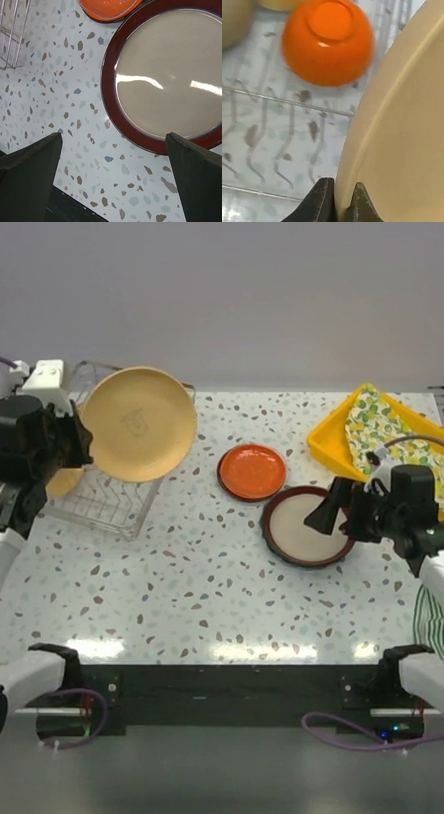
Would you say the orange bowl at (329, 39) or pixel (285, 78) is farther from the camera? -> Pixel (285, 78)
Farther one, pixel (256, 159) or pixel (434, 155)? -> Pixel (256, 159)
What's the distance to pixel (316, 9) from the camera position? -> 17.1 inches
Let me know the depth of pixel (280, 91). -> 19.1 inches
